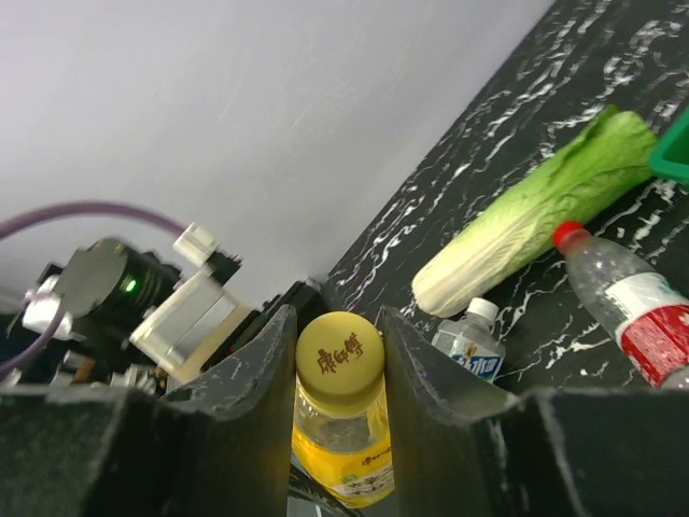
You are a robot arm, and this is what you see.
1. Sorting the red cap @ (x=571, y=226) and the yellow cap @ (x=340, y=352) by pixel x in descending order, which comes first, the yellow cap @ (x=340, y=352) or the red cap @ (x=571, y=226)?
The red cap.
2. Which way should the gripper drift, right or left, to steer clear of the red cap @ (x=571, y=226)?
Left.
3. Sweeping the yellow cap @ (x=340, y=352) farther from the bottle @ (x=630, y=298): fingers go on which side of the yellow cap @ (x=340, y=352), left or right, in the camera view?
Right.
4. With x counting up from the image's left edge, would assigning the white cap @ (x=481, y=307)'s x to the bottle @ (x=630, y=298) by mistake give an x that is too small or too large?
Too small.
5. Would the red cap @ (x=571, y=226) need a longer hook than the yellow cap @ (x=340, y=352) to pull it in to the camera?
Yes.
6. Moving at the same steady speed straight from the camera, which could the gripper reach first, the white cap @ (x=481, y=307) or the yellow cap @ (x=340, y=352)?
The yellow cap.
